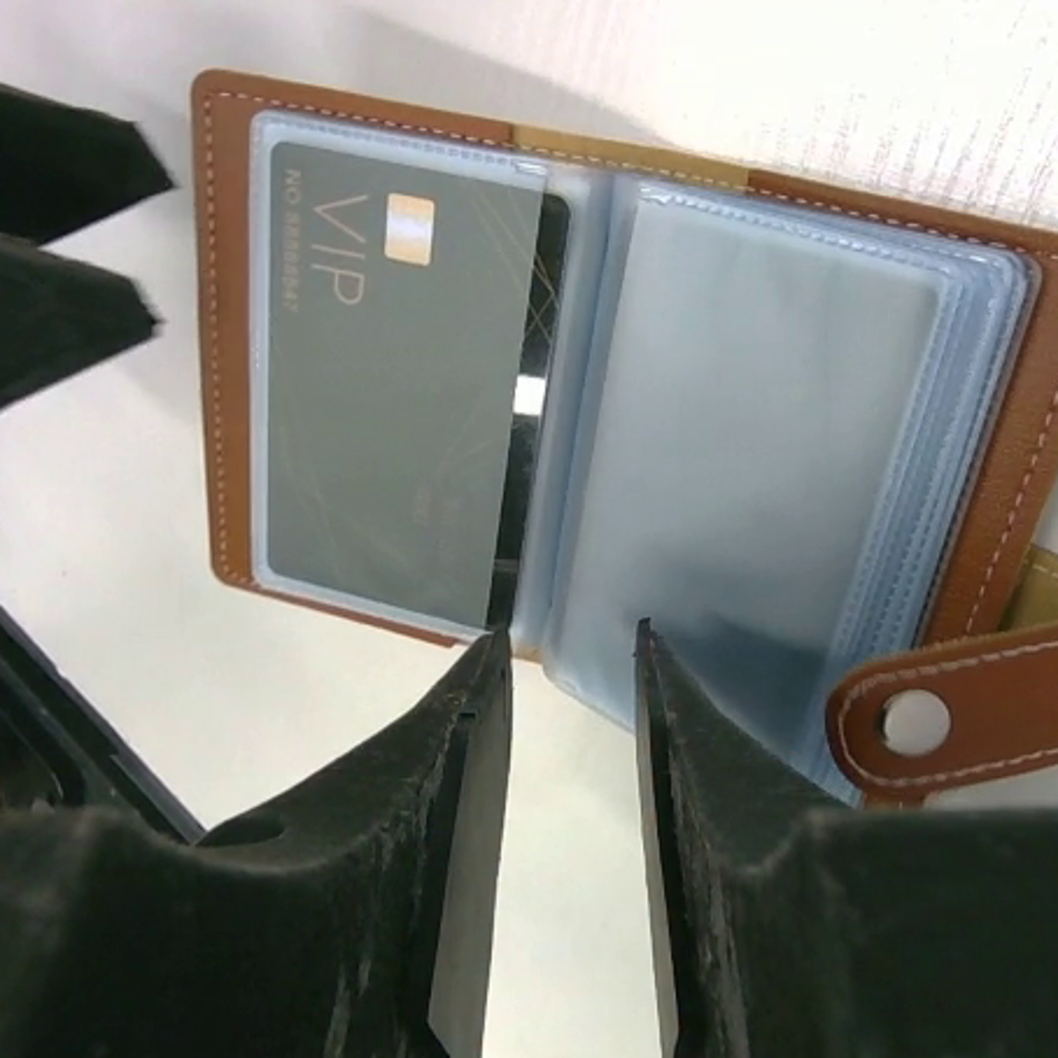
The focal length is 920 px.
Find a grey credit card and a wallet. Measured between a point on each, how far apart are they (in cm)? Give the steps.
Grey credit card: at (404, 264), depth ≈ 15.7 cm
Wallet: at (560, 390), depth ≈ 15.7 cm
Gap across the image ≈ 3.4 cm
Depth gap = 15.7 − 15.7 = 0.0 cm
Total distance = √(gap across the image² + depth gap²) = √(3.4² + 0.0²) = 3.4 cm
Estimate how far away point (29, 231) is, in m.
0.197
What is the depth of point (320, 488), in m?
0.180
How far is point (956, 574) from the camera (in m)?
0.133
